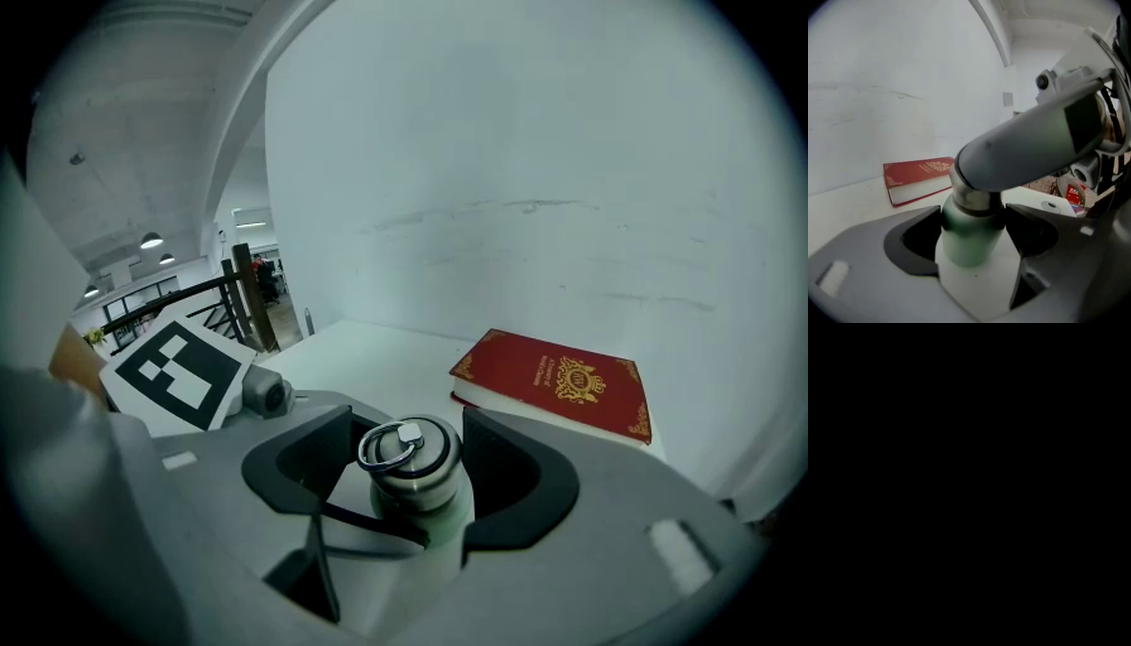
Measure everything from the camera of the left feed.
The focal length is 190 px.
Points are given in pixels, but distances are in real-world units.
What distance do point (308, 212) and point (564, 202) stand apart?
71.0 centimetres

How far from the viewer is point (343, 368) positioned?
1.296 ft

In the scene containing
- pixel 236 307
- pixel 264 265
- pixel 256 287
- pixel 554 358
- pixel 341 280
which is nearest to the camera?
pixel 554 358

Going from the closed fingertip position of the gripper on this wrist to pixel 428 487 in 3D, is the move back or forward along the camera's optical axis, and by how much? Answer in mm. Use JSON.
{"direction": "back", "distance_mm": 35}

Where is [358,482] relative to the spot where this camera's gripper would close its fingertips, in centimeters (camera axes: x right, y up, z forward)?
(-4.8, -13.8, 7.0)

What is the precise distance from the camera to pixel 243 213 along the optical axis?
10.395 ft

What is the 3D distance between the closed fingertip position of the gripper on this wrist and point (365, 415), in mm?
50

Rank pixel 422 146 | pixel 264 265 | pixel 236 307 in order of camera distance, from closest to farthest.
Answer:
pixel 422 146 < pixel 236 307 < pixel 264 265

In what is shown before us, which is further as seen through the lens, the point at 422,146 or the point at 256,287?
the point at 256,287

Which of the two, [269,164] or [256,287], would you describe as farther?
[256,287]

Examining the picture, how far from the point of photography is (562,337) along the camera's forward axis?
12.08 inches

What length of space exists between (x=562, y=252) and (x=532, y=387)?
9.21 inches

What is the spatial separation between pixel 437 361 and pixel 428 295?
158 mm

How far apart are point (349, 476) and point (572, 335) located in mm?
428

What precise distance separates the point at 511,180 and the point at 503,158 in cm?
4.5

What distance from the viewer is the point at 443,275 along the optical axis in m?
0.405

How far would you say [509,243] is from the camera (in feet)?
1.017

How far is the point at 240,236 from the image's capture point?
3.331 meters

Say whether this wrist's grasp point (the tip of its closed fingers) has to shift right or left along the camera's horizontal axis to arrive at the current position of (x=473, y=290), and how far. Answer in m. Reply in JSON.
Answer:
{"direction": "right", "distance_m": 0.148}

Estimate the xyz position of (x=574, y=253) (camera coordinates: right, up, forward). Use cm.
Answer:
(28.7, 10.7, 25.2)

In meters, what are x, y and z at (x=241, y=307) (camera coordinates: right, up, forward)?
(-2.248, 0.142, 2.142)

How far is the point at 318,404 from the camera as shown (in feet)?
0.435

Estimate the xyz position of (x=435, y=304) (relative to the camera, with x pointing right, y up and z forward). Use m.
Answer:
(0.068, 0.030, 0.442)

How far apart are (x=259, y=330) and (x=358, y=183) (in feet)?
6.936

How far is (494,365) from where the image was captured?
26.3 cm

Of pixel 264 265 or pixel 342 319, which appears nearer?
pixel 342 319

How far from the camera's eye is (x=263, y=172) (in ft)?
9.411
